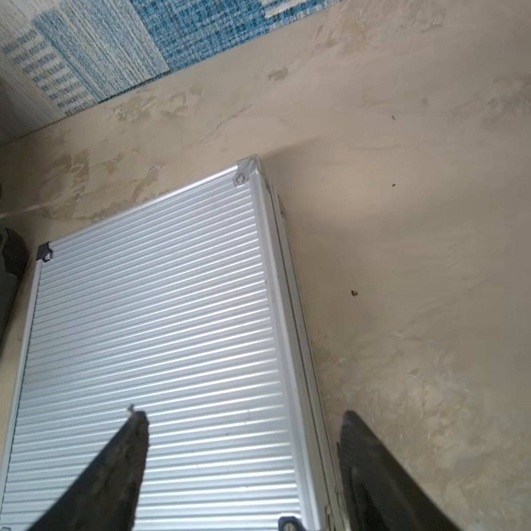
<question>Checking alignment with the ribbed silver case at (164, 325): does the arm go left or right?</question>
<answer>left</answer>
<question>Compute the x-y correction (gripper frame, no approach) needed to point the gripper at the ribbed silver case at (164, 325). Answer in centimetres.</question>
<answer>left: 5, then down: 3</answer>
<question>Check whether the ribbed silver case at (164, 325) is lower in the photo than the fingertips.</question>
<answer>no</answer>
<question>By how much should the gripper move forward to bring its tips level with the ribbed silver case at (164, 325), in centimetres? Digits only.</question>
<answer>9</answer>
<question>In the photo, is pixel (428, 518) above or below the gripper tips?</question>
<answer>below</answer>
